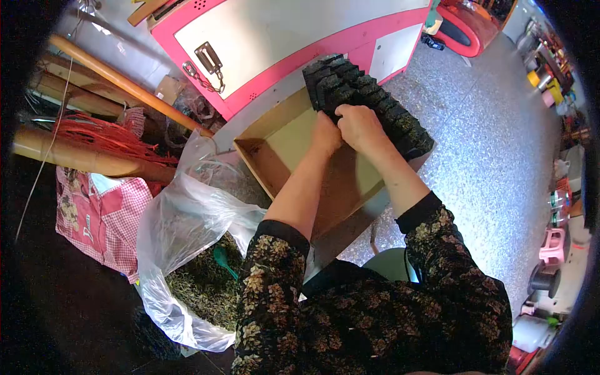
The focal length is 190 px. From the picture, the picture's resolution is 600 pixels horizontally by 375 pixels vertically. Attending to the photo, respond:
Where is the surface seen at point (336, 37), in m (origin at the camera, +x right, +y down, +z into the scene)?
(0.107, -0.508, 0.509)

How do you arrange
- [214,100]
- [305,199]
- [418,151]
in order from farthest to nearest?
[214,100] > [418,151] > [305,199]

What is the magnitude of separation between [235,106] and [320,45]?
34.7 cm

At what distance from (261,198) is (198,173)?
0.546 feet

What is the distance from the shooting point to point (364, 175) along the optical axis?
17.38 inches

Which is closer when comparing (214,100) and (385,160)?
(385,160)

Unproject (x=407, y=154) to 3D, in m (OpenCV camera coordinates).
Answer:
(0.201, -0.061, 0.336)

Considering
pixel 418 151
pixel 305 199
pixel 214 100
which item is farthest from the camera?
pixel 214 100

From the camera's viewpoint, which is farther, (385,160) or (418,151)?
(418,151)

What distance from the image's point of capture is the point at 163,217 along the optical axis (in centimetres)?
34.3

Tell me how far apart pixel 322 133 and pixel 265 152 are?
0.18 m

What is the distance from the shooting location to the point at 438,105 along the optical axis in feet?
3.47

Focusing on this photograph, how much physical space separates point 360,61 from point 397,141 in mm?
575

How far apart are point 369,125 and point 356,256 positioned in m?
0.79

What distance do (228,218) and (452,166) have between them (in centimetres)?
128.2

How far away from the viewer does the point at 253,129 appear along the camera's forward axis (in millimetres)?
411

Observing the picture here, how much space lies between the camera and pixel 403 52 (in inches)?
33.75

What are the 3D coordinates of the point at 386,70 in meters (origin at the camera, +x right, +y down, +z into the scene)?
(0.491, -0.700, 0.936)

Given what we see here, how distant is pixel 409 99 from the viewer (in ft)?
3.54

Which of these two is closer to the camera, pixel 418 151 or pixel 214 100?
pixel 418 151

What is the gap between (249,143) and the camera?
469 mm

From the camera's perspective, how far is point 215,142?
49.3 centimetres

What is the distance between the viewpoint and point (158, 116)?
2.048ft
